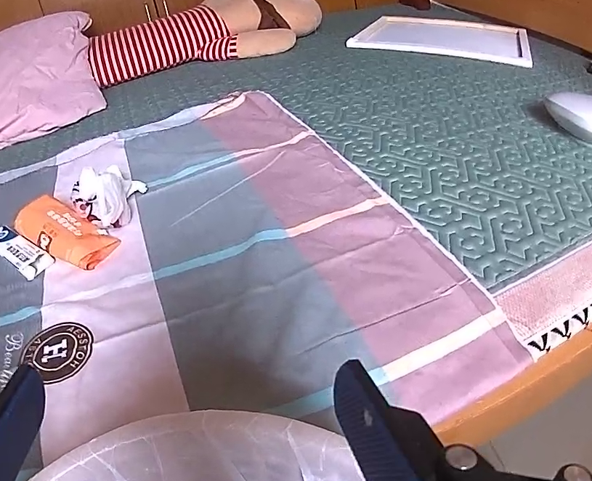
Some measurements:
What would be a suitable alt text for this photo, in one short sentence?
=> A striped cloth with a few small packets on it is spread over a green quilted surface.
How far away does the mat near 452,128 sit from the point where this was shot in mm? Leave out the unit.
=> 685
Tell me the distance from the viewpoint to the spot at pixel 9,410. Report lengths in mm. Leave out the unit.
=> 80
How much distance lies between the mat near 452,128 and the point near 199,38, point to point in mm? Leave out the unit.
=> 782
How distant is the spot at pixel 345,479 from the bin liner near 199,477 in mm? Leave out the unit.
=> 94
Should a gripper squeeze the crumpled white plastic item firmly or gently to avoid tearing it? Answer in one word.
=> Gently
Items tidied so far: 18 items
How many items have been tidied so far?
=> 18 items have been tidied so far.
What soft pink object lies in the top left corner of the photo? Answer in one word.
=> Pillow
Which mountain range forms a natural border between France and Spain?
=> The Pyrenees
